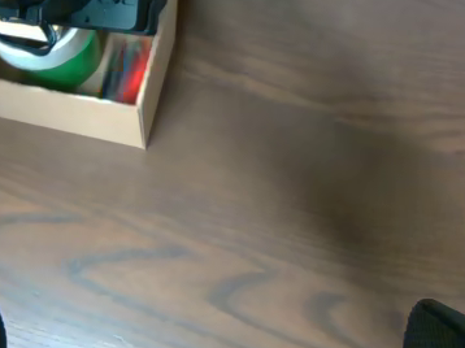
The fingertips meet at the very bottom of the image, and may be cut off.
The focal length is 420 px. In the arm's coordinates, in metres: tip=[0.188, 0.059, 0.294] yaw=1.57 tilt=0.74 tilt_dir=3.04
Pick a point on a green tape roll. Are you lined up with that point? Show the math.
Green tape roll: pixel (73, 56)
Spot straight below the gripper: (175, 318)
Gap right in the picture ~ -0.100 m
Gap up in the picture ~ 0.227 m
Picture right, in the arm's axes = (cos(yaw), sin(yaw)) = (cos(1.57), sin(1.57)) = (0.001, 1.000)
Picture up, in the arm's axes = (-sin(yaw), cos(yaw)) = (-1.000, 0.001)
Move = gap right * picture right + gap up * picture up = -0.100 * (0.001, 1.000) + 0.227 * (-1.000, 0.001) = (-0.227, -0.100) m
Target = tip + move = (0.188, 0.059) + (-0.227, -0.100) = (-0.039, -0.041) m
Distance to move = sqrt((-0.227)**2 + (-0.100)**2) = 0.248 m
Lined up (within 0.02 m)? 0.248 >= 0.02, so no
